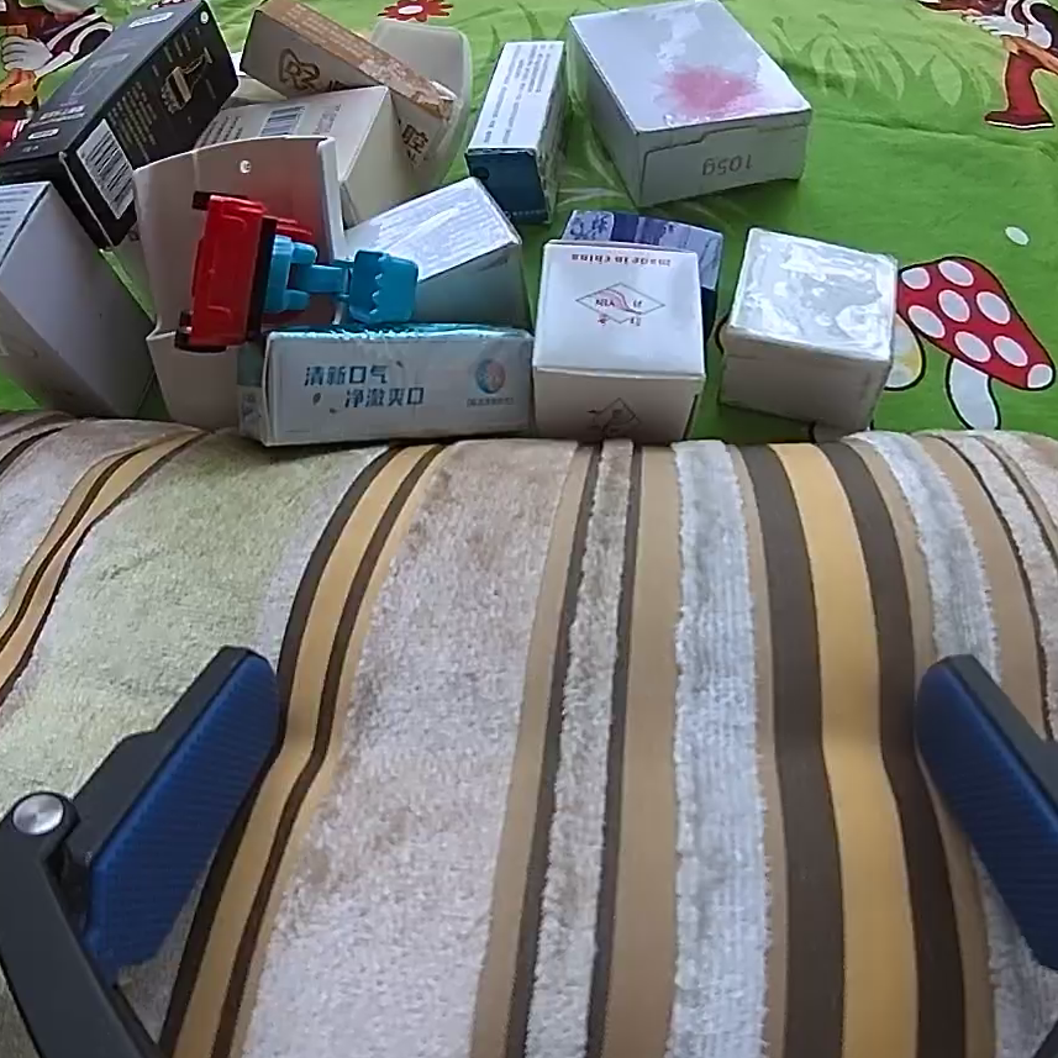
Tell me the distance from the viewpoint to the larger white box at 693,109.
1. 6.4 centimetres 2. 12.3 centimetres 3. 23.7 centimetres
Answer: 3
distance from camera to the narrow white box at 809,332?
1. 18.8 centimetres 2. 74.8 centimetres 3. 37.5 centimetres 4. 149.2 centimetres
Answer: 1
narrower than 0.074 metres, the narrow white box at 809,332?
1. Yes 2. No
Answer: 1
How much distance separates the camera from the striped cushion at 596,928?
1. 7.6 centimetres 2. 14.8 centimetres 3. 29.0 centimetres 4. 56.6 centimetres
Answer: 1
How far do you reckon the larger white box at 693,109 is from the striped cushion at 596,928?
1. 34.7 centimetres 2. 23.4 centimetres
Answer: 2
